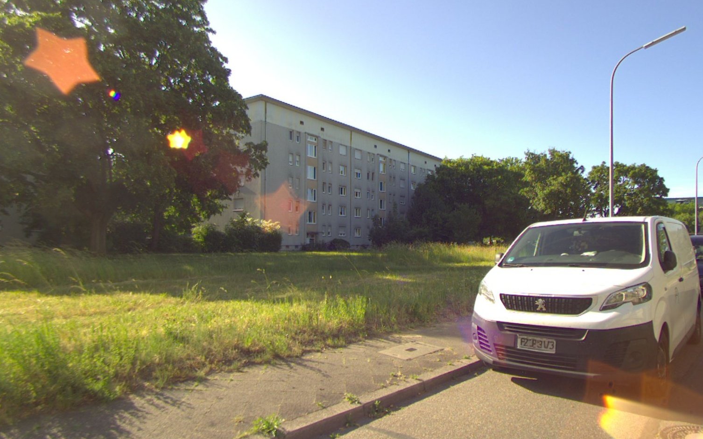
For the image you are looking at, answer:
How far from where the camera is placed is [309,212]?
58417mm

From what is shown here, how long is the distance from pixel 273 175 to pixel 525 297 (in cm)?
4815

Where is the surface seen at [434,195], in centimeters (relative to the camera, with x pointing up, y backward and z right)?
(279, -5568, 994)

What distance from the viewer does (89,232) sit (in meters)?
25.5

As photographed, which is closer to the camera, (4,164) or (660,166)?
(4,164)

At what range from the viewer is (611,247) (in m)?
6.47

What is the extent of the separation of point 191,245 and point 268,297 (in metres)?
33.6

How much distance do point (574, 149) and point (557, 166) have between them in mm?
2599

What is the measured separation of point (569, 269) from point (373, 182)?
2513 inches

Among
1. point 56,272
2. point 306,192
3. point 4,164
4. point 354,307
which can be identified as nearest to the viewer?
point 354,307

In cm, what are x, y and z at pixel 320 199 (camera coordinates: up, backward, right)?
(234, -5826, -386)

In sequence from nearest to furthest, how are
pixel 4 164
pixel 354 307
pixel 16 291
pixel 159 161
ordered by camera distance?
pixel 354 307 < pixel 16 291 < pixel 4 164 < pixel 159 161

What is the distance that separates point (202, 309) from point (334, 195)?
5320cm

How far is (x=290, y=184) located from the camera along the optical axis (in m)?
54.2

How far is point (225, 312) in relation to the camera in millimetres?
7445

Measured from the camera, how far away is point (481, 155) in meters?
66.0

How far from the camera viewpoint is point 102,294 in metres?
9.39

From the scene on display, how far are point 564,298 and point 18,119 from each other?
2176 cm

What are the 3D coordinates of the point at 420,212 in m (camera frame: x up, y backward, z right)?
(0.76, -55.35, 8.16)

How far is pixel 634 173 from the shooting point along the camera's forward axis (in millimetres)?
69656

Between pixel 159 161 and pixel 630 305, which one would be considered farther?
pixel 159 161

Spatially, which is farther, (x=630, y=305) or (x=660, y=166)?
(x=660, y=166)

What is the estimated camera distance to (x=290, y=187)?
5370 cm
